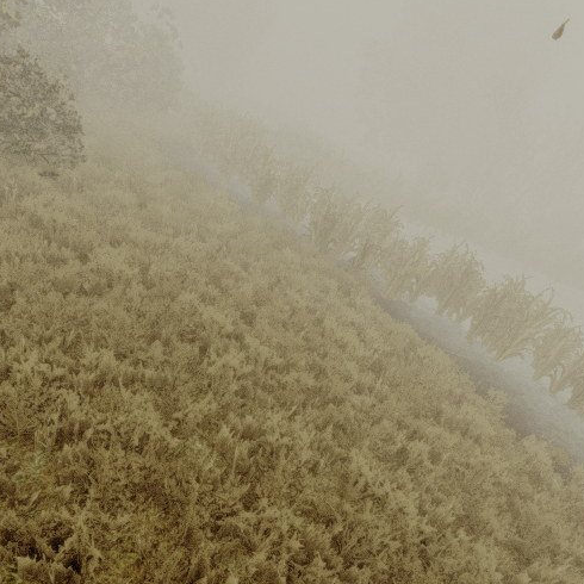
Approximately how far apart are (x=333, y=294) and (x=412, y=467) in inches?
175

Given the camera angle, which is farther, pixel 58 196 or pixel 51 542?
pixel 58 196

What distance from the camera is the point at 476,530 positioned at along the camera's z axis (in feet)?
15.6

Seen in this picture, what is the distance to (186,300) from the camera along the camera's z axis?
20.1 feet

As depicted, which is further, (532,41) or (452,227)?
(532,41)

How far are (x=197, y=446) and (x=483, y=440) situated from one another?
15.1ft

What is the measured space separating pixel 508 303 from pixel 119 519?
10057 millimetres

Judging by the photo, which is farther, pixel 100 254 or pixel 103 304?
pixel 100 254

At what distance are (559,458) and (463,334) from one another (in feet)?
15.0

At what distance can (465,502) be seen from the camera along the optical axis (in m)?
5.11

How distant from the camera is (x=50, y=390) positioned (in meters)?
3.82

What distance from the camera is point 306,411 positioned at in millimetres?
5072

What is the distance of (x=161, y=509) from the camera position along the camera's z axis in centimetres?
354

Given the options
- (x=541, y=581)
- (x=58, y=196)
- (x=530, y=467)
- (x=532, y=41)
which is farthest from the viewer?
(x=532, y=41)

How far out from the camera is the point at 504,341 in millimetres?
9679

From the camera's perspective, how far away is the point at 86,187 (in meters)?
8.50

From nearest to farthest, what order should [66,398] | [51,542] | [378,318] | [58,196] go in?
[51,542] → [66,398] → [58,196] → [378,318]

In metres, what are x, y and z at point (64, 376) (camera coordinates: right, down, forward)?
(-2.59, 0.96, 4.16)

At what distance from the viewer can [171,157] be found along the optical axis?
1548cm

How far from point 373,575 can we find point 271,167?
12.7 meters
